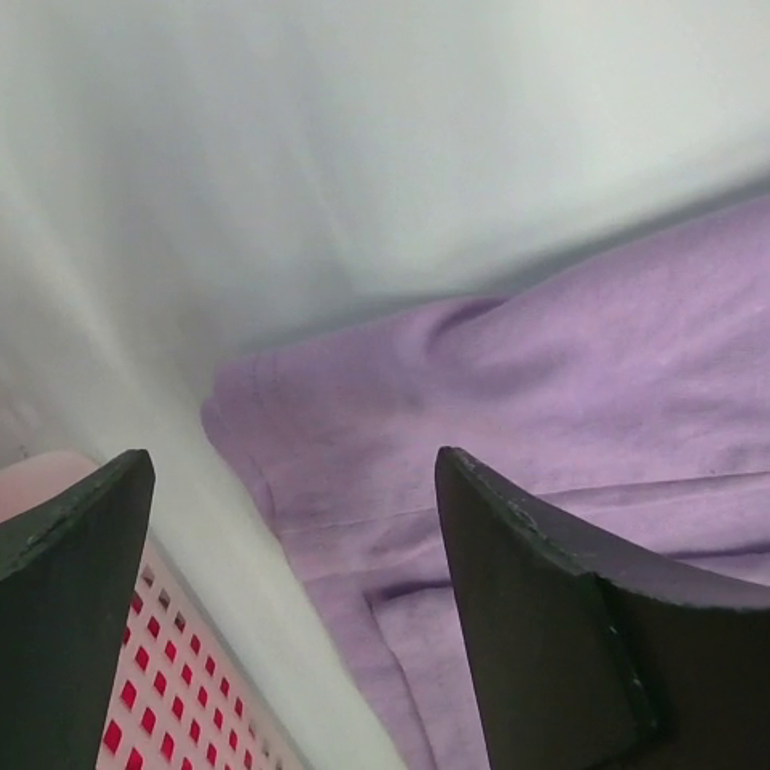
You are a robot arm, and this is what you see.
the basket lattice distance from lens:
20.0 centimeters
